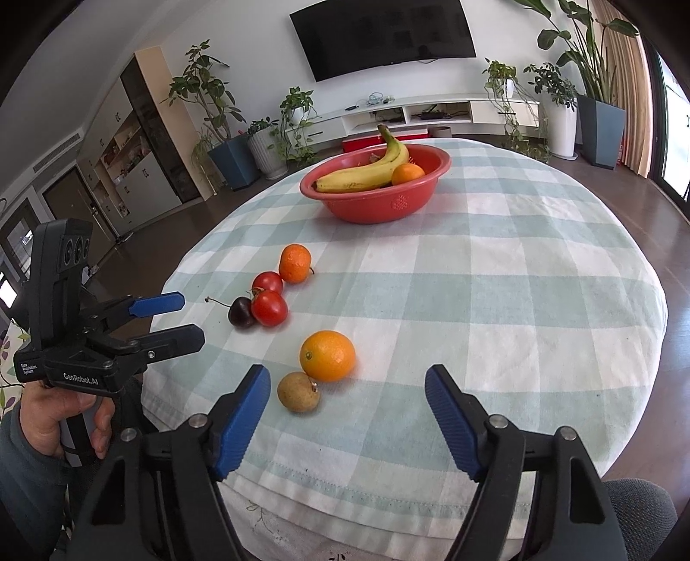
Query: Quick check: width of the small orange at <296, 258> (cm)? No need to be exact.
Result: 3 cm.
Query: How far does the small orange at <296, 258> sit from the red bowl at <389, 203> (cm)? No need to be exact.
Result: 11 cm.
